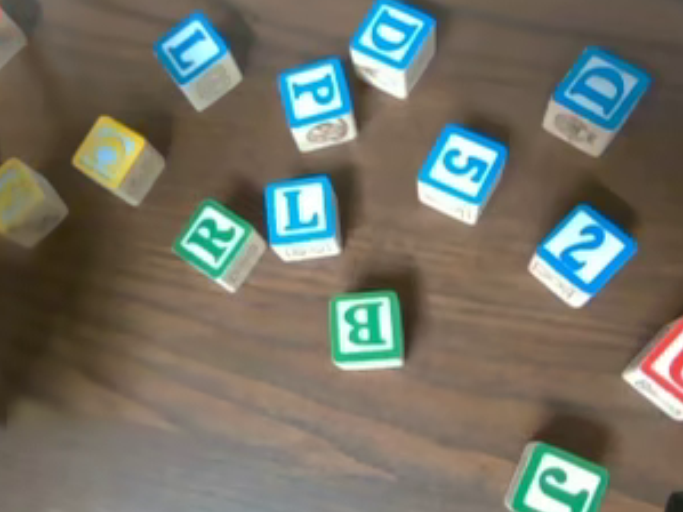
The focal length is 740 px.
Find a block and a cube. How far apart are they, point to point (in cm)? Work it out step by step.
Block: pixel (599, 92), depth ≈ 31.7 cm
Cube: pixel (585, 252), depth ≈ 30.7 cm
Offset in the image plane ≈ 7.0 cm
Depth offset = 31.7 − 30.7 = 1.0 cm
Total distance = √(offset in the image plane² + depth offset²) = √(7.0² + 1.0²) = 7.1 cm
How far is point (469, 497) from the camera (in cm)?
32.9
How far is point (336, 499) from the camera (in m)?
0.342
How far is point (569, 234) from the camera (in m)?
0.310
